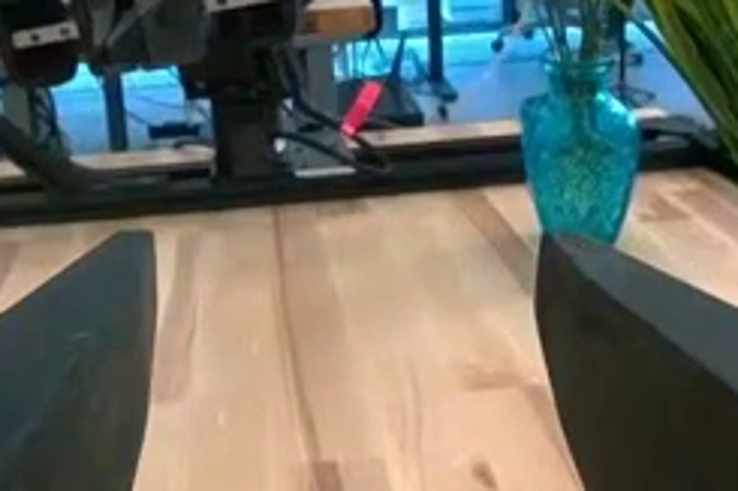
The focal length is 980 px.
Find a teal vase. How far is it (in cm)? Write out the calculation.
Pixel: (579, 125)
Edges: (522, 152), (637, 152)
Span in pixels = 637 - 522 = 115 px
Real span ≈ 7.0 cm
Distance from the camera = focal length * real span / span in pixels = 980 * 7.0 / 115 = 59.7 cm
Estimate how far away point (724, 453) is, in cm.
7.2
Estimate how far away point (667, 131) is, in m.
0.803
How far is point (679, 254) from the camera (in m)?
0.623
